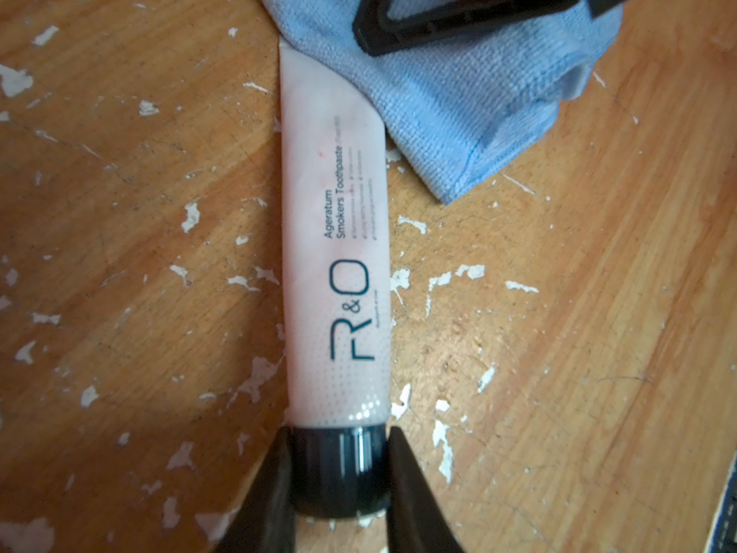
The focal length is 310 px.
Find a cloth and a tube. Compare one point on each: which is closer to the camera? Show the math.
Cloth: pixel (465, 104), depth: about 12.8 cm
Tube: pixel (334, 239), depth: about 10.2 cm
Comparison: 10.2 < 12.8
Answer: tube
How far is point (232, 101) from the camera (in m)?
0.13
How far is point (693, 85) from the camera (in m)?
0.22
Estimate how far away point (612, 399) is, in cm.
15.2
